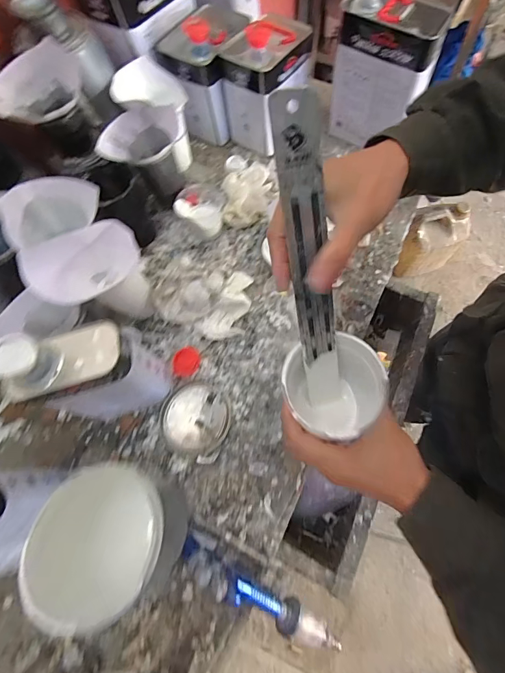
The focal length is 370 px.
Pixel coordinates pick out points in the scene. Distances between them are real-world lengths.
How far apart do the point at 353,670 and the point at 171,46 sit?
1.614 metres

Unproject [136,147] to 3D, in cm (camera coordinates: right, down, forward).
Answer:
(-18.3, -31.7, 58.6)

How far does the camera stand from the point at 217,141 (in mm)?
734

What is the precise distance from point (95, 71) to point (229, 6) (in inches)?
12.72

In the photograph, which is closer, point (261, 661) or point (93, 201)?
point (93, 201)

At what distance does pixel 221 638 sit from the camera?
0.524 metres

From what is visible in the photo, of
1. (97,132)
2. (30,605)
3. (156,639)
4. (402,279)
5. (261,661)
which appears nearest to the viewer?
(30,605)

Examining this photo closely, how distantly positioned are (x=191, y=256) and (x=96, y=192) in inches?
6.94

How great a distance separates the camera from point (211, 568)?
444mm

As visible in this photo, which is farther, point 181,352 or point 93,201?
point 181,352

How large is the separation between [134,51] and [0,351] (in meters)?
0.520

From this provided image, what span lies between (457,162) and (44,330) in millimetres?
557

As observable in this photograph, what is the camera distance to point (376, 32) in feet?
1.588

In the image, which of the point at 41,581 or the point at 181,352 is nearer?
the point at 41,581

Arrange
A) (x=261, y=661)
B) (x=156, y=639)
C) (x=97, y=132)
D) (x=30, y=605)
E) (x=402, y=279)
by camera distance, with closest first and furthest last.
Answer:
(x=30, y=605), (x=156, y=639), (x=97, y=132), (x=261, y=661), (x=402, y=279)

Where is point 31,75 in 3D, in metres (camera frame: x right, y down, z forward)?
(-0.304, -0.374, 0.507)

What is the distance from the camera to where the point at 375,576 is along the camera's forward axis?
1.280 metres

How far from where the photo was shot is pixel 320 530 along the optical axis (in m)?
0.731

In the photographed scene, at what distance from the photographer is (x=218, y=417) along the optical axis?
1.878ft

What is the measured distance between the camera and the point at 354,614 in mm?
1256

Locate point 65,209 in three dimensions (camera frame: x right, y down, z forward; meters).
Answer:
(-0.268, -0.199, 0.566)

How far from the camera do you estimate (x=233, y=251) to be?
64.8cm

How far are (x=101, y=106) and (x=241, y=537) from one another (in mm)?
677
